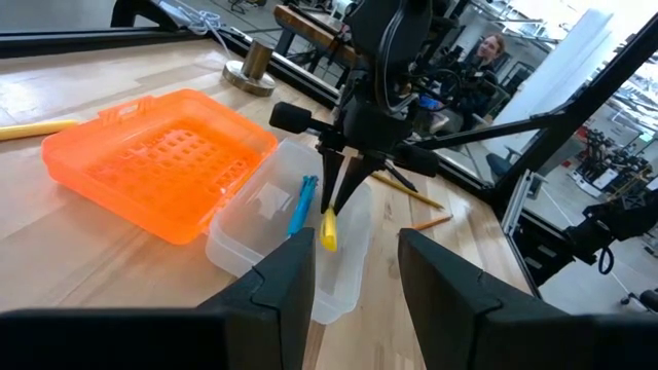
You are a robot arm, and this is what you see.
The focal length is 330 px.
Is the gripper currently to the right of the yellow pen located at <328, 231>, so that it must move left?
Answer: yes
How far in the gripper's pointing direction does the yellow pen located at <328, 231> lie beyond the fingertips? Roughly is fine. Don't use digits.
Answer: twenty centimetres
